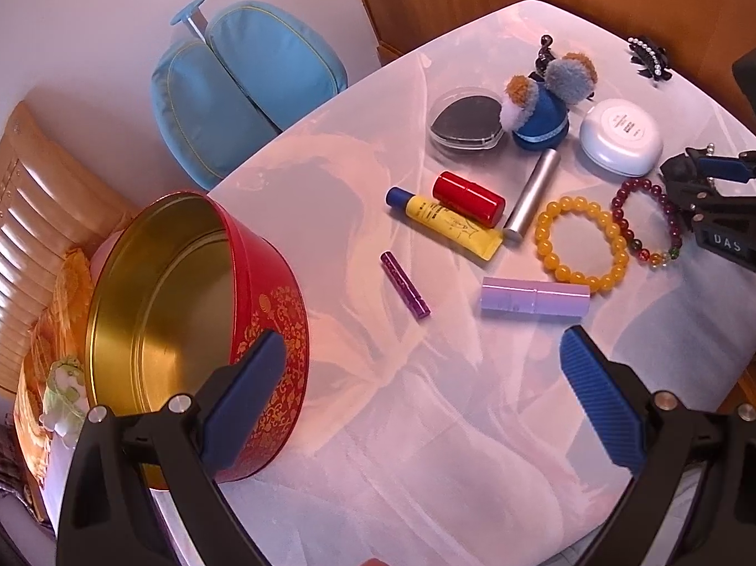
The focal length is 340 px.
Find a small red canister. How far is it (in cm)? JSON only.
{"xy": [467, 198], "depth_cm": 25.3}
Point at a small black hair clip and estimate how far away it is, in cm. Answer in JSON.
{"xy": [648, 53], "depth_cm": 28.5}
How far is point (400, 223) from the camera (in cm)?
28.2
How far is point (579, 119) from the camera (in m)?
0.290
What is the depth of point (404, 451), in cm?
20.1
